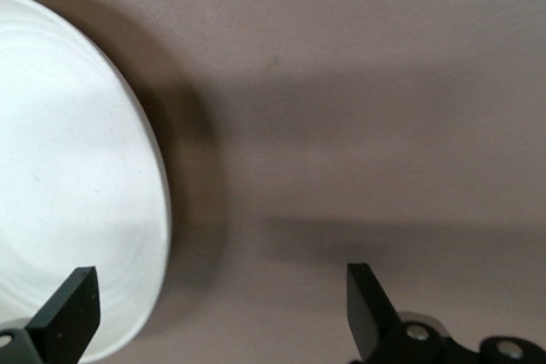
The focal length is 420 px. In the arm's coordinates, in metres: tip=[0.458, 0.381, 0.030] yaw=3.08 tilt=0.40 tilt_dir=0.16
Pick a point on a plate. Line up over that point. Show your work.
Plate: at (34, 178)
Where the gripper would land: (257, 232)
Gap right in the image ≈ -0.134 m
Gap up in the image ≈ 0.012 m
Image right, in the arm's axes = (cos(yaw), sin(yaw)) = (cos(3.08), sin(3.08)) = (-0.998, 0.062)
Image up, in the arm's axes = (-sin(yaw), cos(yaw)) = (-0.062, -0.998)
Move = gap right * image right + gap up * image up = -0.134 * (-0.998, 0.062) + 0.012 * (-0.062, -0.998) = (0.133, -0.020) m
Target = tip + move = (0.458, 0.381) + (0.133, -0.020) = (0.591, 0.361) m
Distance to move = sqrt(0.133^2 + (-0.020)^2) = 0.134 m
Lined up before the move (within 0.02 m)? 0.134 >= 0.02, so no
